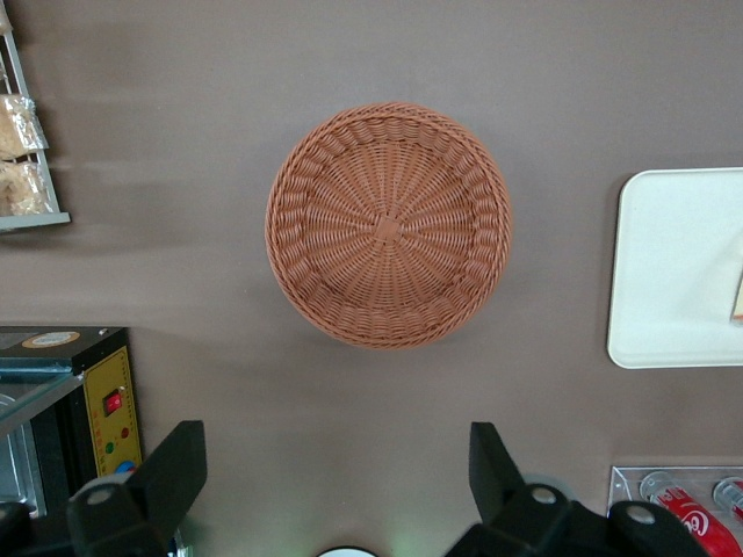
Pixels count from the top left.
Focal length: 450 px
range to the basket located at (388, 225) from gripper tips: 0.430 meters
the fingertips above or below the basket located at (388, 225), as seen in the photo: below
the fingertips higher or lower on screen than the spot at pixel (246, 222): lower
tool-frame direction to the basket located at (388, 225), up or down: up
